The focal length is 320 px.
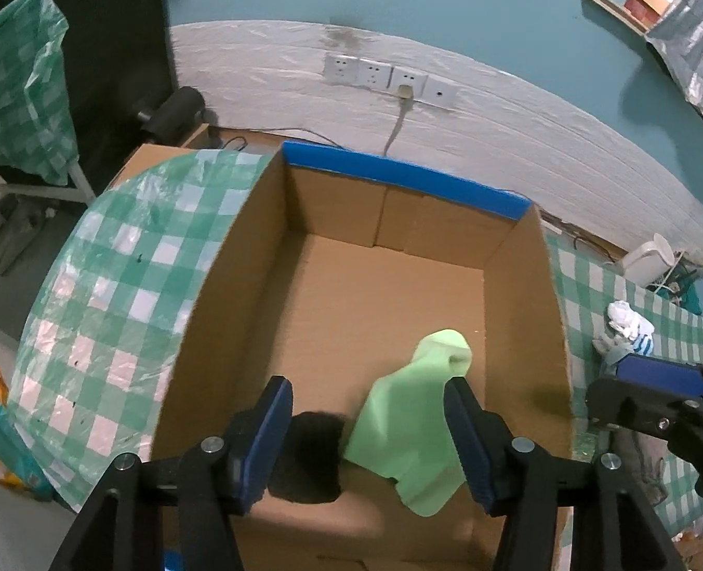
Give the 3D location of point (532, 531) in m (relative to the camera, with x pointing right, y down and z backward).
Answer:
(0.036, 0.049, -0.042)

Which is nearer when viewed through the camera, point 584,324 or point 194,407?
point 194,407

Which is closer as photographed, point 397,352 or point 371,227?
point 397,352

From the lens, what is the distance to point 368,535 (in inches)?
7.64

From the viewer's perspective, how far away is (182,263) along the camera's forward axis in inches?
12.11

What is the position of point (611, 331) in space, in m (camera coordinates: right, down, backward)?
(0.349, 0.058, -0.321)

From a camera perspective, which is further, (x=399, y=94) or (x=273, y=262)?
(x=399, y=94)

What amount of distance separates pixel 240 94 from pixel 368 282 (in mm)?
827

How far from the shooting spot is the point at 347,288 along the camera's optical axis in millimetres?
310

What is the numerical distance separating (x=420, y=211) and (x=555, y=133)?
69.7 centimetres

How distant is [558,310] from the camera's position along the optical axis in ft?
0.603

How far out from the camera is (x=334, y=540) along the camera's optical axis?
0.620ft

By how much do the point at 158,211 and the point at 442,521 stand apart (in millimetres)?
437

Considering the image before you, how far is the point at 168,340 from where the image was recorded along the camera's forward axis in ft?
0.881

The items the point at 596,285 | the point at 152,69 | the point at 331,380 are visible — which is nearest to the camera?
the point at 331,380

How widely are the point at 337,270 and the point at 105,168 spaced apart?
80.2 cm

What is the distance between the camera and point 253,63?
0.699m

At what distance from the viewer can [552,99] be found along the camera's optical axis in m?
0.581

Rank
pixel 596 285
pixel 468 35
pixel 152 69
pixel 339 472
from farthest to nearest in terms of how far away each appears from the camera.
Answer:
pixel 152 69
pixel 468 35
pixel 596 285
pixel 339 472

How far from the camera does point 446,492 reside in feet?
0.694

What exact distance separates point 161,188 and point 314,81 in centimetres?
60.3

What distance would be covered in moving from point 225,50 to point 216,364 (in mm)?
891

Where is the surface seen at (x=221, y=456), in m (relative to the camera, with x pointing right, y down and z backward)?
(-0.034, 0.043, -0.068)
